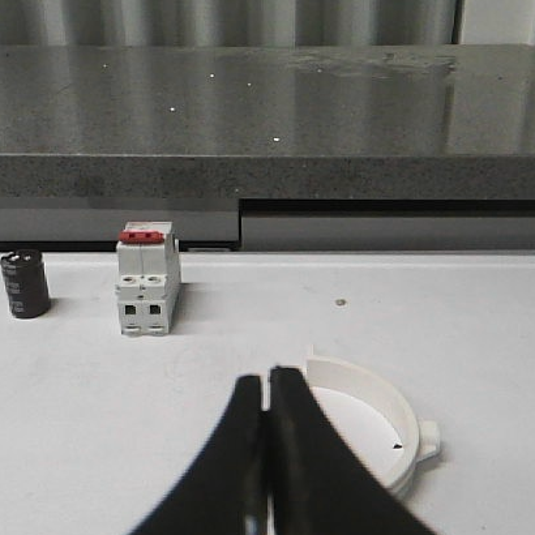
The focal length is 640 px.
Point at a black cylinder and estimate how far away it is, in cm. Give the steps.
Pixel: (24, 282)
Edges: (18, 249), (32, 317)
Apparent size = √((32 − 18)² + (317 − 249)²) = 69 px
True size ≈ 5.3 cm
Depth = focal length × true size / apparent size = 640 × 5.3 / 69 = 49.2 cm
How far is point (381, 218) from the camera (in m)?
0.580
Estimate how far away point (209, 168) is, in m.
0.539
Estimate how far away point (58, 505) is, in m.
0.332
